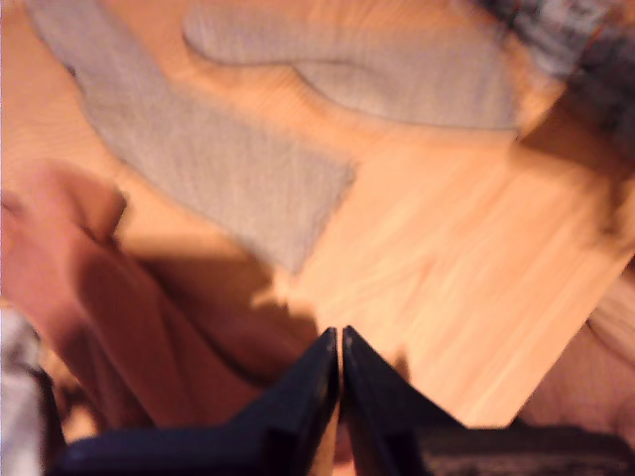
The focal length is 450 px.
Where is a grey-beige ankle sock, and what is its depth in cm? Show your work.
Position in the image: (272, 188)
Endpoints: (46, 41), (324, 224)
Size in the image = sqrt((324 - 46)**2 + (224 - 41)**2) = 333 px
Real size ~ 21.5 cm
Distance = focal length * real size / size in the image = 450 * 21.5 / 333 = 29.1 cm
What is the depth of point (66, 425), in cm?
23.4
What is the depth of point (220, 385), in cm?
22.7
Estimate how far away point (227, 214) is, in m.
0.280
